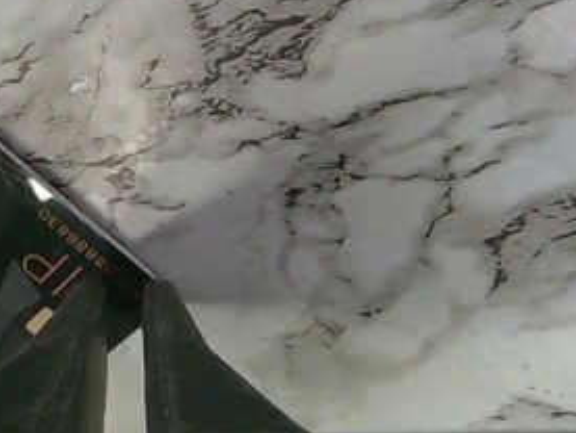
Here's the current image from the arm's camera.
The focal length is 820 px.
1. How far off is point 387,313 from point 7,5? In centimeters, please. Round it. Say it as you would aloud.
eight centimetres
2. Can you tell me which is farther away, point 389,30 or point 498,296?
point 498,296
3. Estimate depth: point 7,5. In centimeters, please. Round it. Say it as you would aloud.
thirteen centimetres
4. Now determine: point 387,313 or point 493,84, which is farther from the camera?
point 387,313
